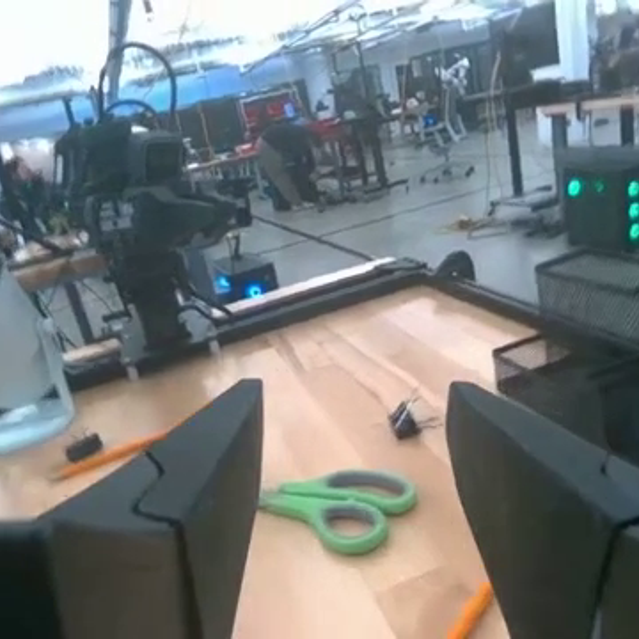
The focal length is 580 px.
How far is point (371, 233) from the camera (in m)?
4.56
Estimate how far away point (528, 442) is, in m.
0.08
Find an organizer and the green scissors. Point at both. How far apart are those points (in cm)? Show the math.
Organizer: pixel (622, 293), depth ≈ 41.0 cm
Green scissors: pixel (327, 499), depth ≈ 39.6 cm
Offset in the image plane ≈ 25.3 cm
Depth offset = 41.0 − 39.6 = 1.4 cm
Distance = √(offset in the image plane² + depth offset²) = √(25.3² + 1.4²) = 25.3 cm
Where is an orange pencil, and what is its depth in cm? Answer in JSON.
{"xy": [476, 606], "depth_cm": 29.2}
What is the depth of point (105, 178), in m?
0.62
